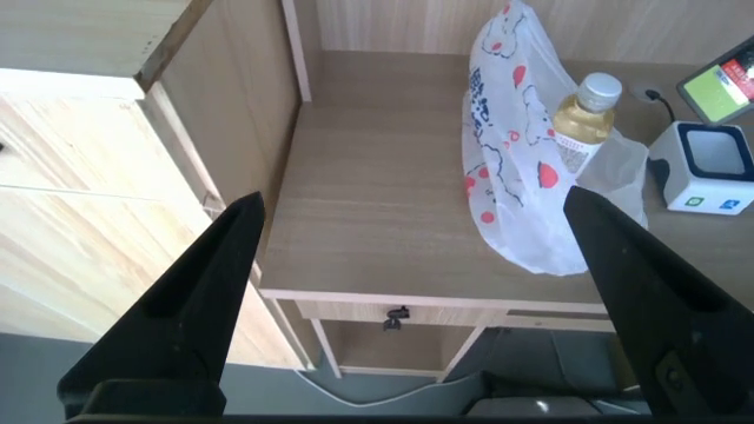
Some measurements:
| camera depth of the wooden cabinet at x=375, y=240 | 506 millimeters |
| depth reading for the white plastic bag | 460 millimeters |
